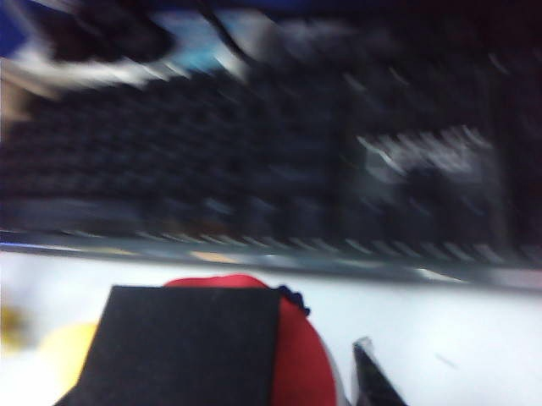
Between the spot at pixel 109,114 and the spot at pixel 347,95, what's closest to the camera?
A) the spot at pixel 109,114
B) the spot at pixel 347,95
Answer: B
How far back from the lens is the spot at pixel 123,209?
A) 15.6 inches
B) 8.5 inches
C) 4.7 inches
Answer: B
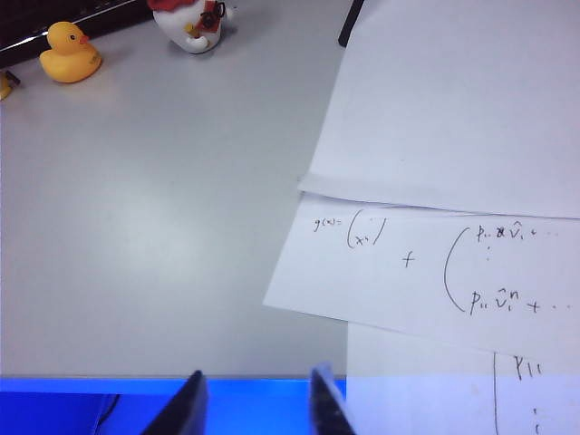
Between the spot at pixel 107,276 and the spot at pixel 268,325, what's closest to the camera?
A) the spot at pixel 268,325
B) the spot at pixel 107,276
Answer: A
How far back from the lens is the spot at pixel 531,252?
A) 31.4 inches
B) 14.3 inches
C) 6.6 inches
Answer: C
